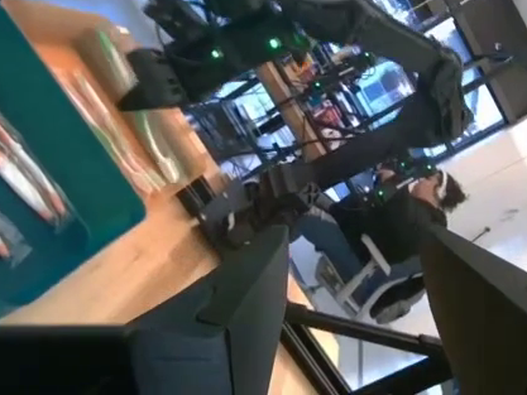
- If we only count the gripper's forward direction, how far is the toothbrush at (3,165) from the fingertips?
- 24.5 cm
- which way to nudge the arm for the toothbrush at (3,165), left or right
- left
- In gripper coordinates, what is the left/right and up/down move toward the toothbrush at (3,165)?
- 29.9 cm to the left, 6.3 cm down
